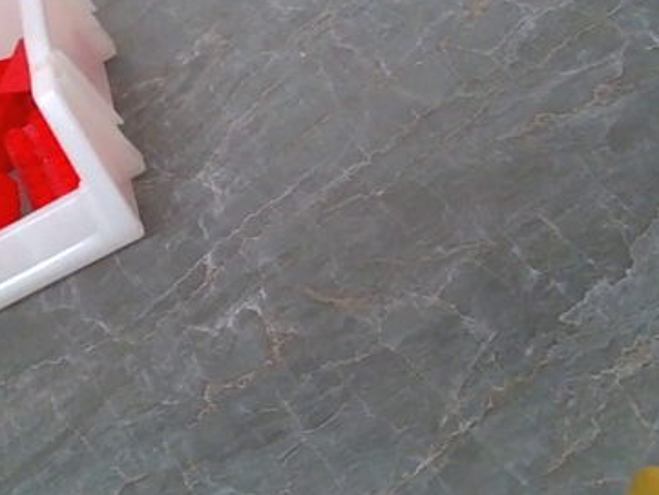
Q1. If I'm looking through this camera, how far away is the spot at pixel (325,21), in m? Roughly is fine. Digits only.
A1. 0.34

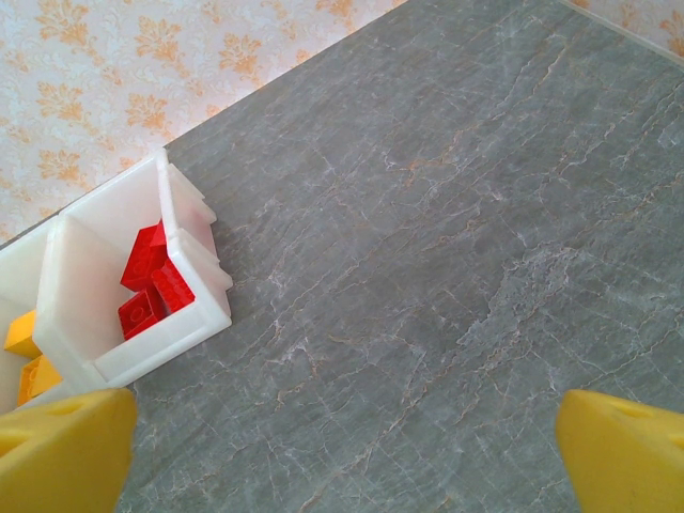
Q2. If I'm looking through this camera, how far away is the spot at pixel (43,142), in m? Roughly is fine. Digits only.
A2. 0.53

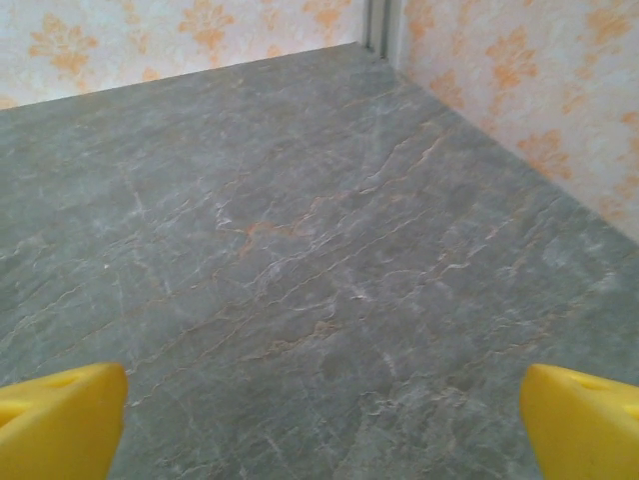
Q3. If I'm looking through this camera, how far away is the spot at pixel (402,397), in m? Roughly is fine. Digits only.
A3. 0.17

